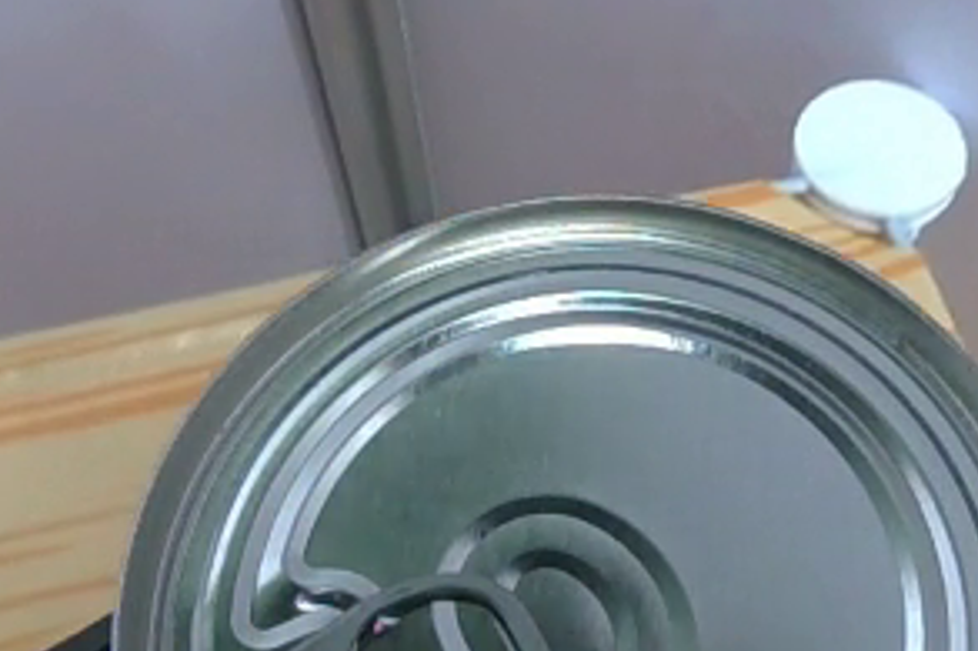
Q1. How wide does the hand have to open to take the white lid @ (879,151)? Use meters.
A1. ~0.04 m

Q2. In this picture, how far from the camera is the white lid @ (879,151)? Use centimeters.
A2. ~27 cm

